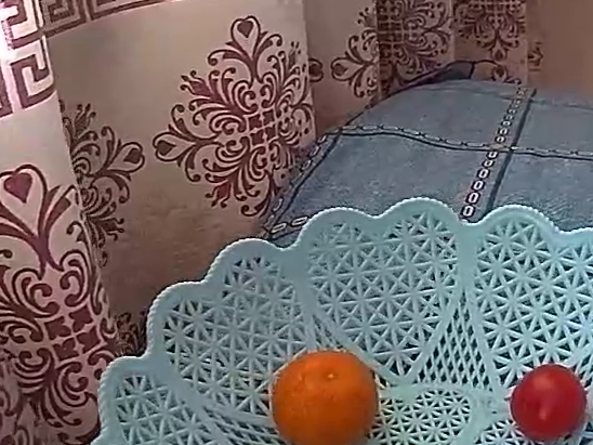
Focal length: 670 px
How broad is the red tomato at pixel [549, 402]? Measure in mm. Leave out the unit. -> 28
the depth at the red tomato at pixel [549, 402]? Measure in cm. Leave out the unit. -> 23.0
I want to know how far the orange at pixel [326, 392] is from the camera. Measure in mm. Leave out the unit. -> 228
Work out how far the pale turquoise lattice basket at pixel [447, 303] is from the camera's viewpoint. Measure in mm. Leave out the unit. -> 284
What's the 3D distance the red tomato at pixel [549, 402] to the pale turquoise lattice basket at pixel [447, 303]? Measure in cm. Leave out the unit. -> 7.0
